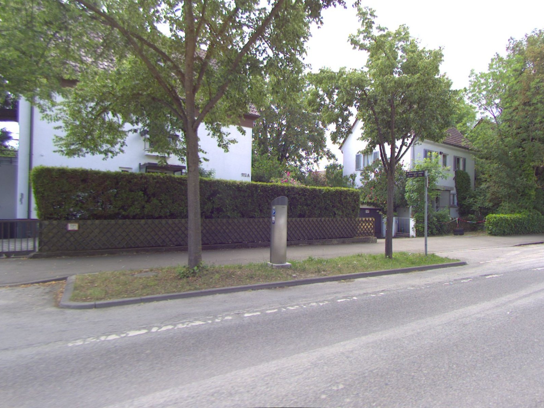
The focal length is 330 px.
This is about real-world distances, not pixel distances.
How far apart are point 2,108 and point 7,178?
10.8 feet

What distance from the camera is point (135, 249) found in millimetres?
10187

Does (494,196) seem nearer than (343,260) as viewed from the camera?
No

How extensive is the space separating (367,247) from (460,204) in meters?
18.8

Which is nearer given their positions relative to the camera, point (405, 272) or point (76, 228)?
point (405, 272)

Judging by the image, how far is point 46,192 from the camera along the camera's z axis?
9.13m

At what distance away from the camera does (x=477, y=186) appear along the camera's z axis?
26.0m

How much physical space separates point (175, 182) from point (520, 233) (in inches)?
818

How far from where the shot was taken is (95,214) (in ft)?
34.1

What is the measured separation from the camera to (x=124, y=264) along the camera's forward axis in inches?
331

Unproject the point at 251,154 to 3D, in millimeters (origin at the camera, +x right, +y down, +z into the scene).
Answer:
(-1292, -3063, 21800)

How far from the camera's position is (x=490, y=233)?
18860mm

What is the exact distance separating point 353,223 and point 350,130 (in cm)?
495

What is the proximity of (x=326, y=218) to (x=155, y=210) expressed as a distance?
6.66 meters

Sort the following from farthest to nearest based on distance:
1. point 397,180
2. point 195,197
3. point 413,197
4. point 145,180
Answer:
point 397,180, point 413,197, point 145,180, point 195,197

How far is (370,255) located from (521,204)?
61.2 feet

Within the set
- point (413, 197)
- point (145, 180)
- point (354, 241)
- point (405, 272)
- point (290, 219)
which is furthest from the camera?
point (413, 197)

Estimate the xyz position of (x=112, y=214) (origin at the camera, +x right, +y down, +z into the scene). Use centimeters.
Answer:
(-511, 33, 1098)

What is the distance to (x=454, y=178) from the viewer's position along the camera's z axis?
2699 centimetres

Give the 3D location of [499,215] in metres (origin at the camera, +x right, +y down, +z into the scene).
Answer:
(13.96, 0.65, 19.92)

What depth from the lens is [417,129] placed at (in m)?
10.0

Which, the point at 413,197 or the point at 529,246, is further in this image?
the point at 413,197

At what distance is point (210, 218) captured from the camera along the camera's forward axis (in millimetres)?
11436
